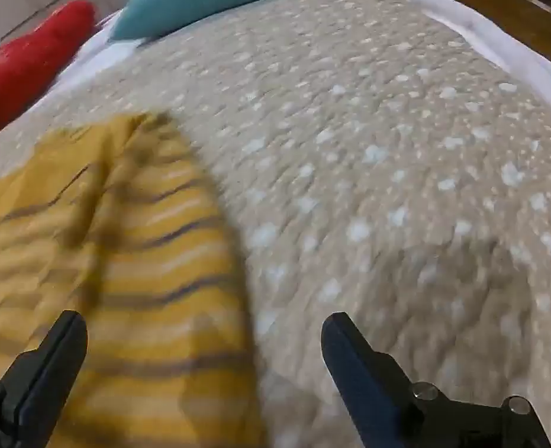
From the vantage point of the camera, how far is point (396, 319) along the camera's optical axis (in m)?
0.186

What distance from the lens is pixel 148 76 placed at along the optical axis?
0.553 metres

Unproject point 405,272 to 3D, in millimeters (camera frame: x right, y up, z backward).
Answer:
(76, -28, -203)

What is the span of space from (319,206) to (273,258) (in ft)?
0.165

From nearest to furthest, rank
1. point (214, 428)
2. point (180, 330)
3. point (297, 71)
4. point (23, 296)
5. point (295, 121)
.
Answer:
point (214, 428) → point (180, 330) → point (23, 296) → point (295, 121) → point (297, 71)

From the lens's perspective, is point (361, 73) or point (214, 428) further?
point (361, 73)

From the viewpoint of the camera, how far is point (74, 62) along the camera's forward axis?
3.033 feet

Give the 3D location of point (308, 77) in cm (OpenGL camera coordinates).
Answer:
(4.2, 16.1, -38.3)

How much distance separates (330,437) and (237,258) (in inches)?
5.22

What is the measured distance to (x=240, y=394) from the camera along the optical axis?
17.2 centimetres

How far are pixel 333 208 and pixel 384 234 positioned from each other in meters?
0.043

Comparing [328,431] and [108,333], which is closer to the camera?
[328,431]

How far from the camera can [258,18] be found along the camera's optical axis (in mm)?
575

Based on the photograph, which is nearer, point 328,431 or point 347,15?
point 328,431

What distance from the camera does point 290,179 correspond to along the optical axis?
0.282 m

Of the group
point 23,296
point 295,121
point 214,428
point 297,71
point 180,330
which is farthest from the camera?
point 297,71

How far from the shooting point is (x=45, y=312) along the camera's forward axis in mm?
210

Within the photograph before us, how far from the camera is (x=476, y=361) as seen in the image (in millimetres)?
156

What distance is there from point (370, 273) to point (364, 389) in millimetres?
127

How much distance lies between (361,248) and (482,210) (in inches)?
3.37

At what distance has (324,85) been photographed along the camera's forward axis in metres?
0.359

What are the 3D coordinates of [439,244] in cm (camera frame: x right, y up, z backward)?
(10.0, -1.2, -20.6)

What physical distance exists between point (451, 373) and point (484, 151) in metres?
0.162
